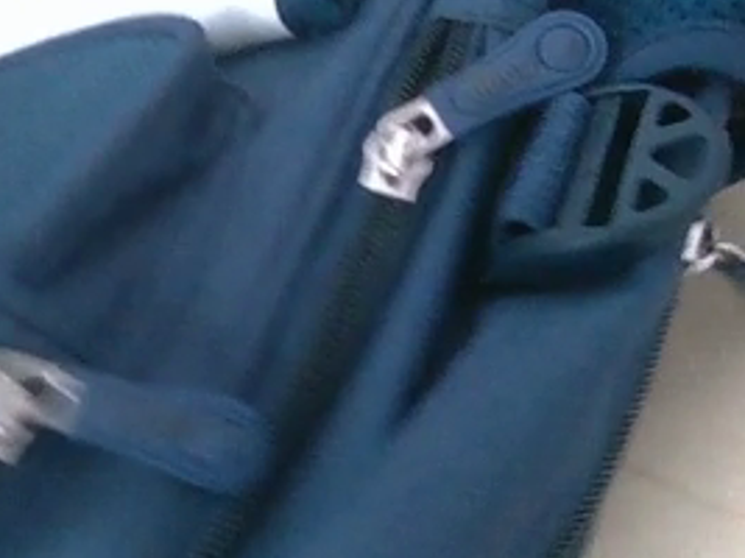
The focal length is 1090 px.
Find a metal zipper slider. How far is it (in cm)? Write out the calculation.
Position in the image: (553, 54)
Endpoints: (362, 183), (592, 26)
Size in pixels = sqrt((592 - 362)^2 + (183 - 26)^2) = 278 px
Physical size ≈ 4.4 cm
Depth = focal length * physical size / size in pixels = 1090 * 4.4 / 278 = 17.3 cm
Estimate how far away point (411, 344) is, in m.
0.183
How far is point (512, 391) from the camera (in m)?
0.178
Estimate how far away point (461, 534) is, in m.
0.178
